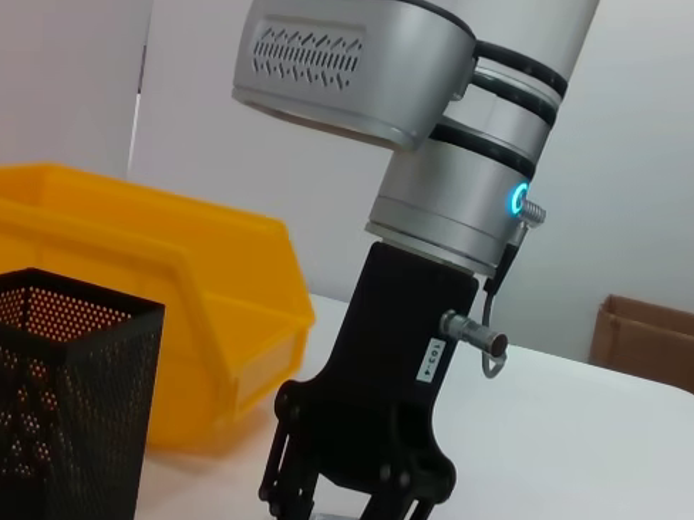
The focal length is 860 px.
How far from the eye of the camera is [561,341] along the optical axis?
2.823m

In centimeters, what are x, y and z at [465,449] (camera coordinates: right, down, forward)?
(7.7, 12.4, 56.3)

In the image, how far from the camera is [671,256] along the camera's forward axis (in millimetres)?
2722

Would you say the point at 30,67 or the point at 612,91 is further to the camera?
the point at 612,91

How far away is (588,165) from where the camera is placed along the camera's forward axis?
2.697 meters

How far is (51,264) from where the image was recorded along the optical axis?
1.541ft

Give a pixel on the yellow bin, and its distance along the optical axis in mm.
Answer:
(194, 276), 443 mm

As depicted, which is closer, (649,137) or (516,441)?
(516,441)

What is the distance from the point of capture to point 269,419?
55.1 centimetres

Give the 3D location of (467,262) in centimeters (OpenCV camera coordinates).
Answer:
(4.5, 0.1, 32.6)

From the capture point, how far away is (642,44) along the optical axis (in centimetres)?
259.8

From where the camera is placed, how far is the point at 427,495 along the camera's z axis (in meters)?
0.326

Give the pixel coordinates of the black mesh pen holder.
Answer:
(23, 425)

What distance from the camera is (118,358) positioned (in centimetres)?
35.2

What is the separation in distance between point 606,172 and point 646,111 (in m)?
0.215

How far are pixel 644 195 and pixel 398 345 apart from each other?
8.336ft

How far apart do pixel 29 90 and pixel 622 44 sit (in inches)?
88.37

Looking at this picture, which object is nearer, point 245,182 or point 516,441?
point 516,441

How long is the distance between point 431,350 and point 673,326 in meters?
2.596
